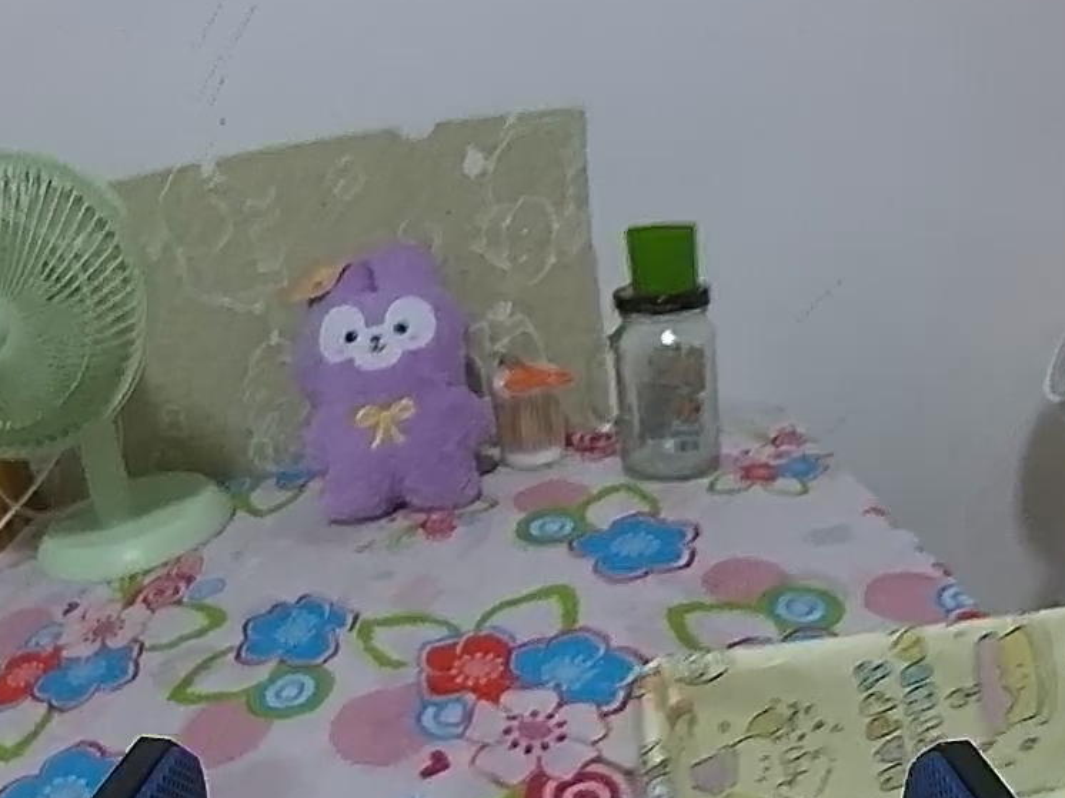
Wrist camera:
> What sign is the green desk fan's horizontal offset from centre if rightward counts as positive, negative or positive?
negative
> Between the claim that the green desk fan is further left than the purple plush toy and the claim that the purple plush toy is further left than the green desk fan, which is mistaken, the second claim or the first claim?
the second claim
> A guess about which side of the purple plush toy the green cap at pixel (658, 247) is on turned out incorrect. Which side was guessed, left or right?
left
